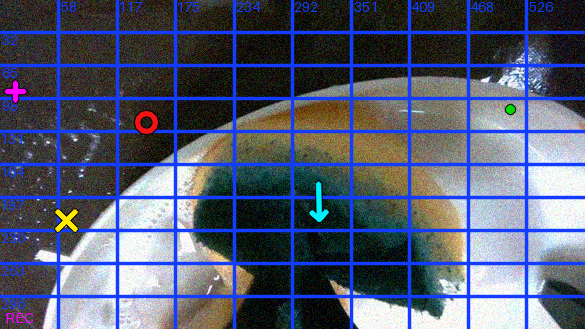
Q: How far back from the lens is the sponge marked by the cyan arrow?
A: 0.080 m
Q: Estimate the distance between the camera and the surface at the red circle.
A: 0.077 m
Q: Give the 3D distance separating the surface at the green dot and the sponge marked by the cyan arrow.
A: 0.067 m
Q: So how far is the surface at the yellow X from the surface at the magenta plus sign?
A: 0.037 m
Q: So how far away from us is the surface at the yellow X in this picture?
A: 0.086 m
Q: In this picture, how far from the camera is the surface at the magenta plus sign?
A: 0.070 m
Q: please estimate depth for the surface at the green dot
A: 0.089 m
